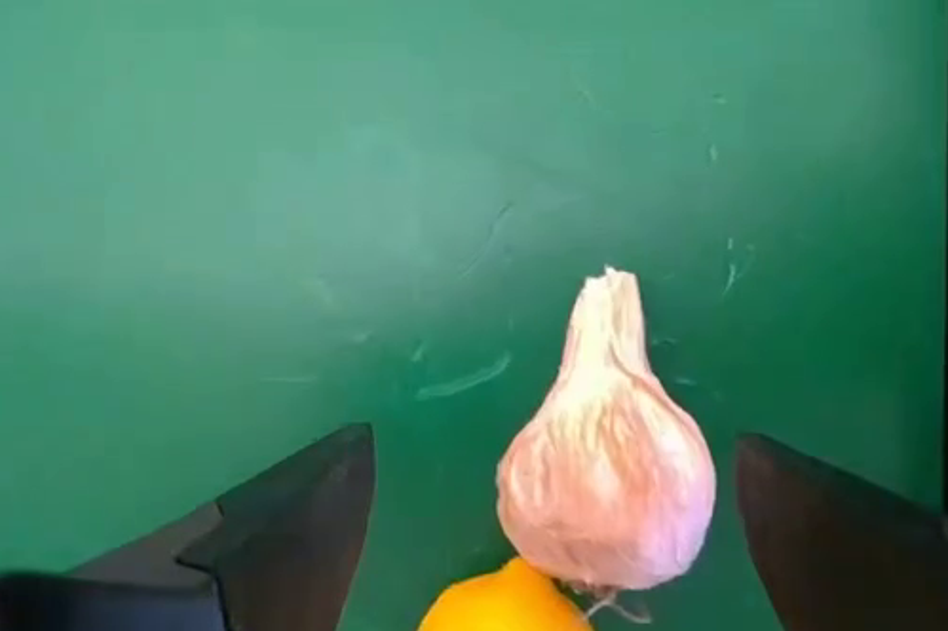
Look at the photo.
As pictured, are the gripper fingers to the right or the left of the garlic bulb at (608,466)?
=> Left.
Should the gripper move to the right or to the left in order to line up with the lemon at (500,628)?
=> Left.
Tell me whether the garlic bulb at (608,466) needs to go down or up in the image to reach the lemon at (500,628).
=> Down.
